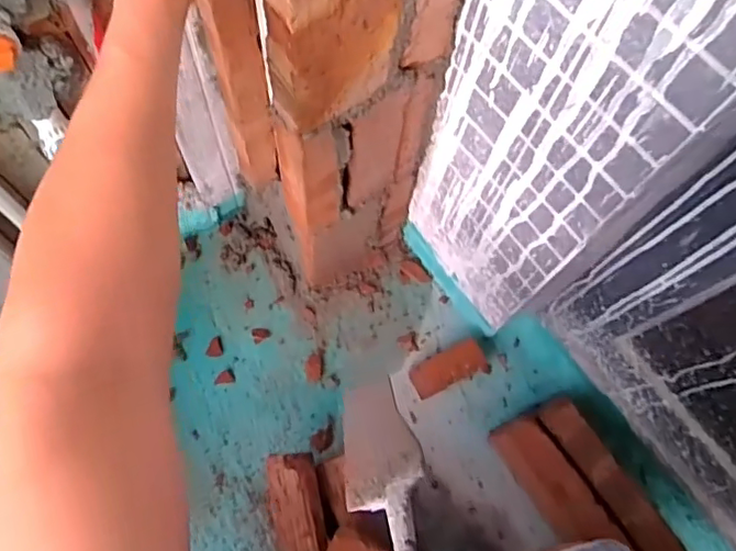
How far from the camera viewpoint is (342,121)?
1.871 feet

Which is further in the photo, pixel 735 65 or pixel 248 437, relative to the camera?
pixel 248 437

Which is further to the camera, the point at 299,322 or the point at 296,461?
the point at 299,322

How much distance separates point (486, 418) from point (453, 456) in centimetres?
7.2

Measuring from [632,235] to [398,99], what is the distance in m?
0.270

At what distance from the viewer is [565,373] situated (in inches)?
37.02

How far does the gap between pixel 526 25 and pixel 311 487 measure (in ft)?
1.842

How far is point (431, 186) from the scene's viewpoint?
2.702 ft

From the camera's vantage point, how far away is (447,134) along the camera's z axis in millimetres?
703

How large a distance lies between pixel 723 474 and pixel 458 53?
0.583m

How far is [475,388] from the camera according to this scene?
37.73 inches

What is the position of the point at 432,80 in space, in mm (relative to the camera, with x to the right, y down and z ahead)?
(64, -200, 624)

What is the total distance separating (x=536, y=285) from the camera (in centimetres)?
74.1

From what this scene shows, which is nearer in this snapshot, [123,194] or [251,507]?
[123,194]

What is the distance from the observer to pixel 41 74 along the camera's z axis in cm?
56.8

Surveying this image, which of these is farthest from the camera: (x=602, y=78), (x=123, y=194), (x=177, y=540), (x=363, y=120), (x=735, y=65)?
(x=363, y=120)

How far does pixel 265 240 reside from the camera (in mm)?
1002

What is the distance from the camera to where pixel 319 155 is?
0.596 m

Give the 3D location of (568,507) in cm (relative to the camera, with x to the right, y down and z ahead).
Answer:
(23.5, 27.2, 80.1)

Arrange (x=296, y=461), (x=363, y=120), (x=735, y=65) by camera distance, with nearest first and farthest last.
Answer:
(x=735, y=65) → (x=363, y=120) → (x=296, y=461)

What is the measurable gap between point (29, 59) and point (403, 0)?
0.362m

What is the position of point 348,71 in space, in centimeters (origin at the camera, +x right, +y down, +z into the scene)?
(-1.7, -16.9, 50.1)

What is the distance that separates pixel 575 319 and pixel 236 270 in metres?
0.502
